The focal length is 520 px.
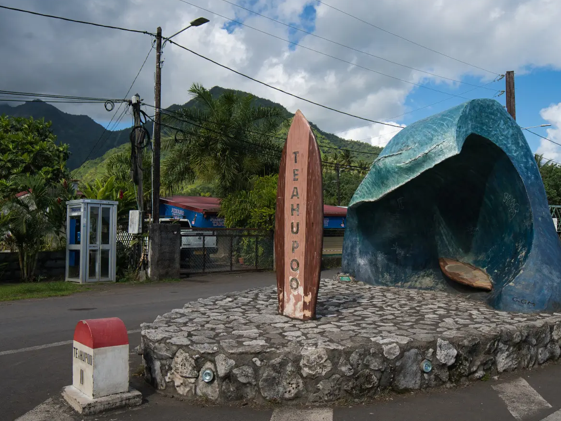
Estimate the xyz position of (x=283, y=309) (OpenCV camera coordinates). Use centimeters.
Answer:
(4, 124, 658)

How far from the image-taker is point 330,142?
62205 mm

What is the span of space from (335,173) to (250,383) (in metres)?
58.0

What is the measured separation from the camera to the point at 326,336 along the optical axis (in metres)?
5.27

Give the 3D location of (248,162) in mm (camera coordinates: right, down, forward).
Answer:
(-1373, -2071, 22567)

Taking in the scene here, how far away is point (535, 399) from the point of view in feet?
15.9

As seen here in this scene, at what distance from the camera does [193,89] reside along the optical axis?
22.0 m

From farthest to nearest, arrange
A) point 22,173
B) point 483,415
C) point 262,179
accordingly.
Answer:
point 22,173 > point 262,179 > point 483,415

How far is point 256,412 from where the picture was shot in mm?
4550

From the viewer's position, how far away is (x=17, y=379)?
555 cm

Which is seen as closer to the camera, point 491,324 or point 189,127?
point 491,324

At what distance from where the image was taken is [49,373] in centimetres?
573

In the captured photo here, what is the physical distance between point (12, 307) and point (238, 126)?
537 inches

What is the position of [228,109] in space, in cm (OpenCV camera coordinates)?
(-227, -438, 2266)

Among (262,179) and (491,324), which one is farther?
(262,179)

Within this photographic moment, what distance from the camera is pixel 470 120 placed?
7557 mm

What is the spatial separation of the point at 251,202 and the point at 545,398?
15367mm

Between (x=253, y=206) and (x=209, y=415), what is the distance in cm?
1526

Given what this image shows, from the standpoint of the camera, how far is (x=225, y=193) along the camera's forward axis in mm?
22909

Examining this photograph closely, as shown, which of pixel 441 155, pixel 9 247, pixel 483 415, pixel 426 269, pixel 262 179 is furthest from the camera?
pixel 262 179

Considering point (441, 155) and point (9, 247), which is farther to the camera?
point (9, 247)

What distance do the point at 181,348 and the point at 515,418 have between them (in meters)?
3.00

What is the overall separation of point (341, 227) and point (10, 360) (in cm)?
2200
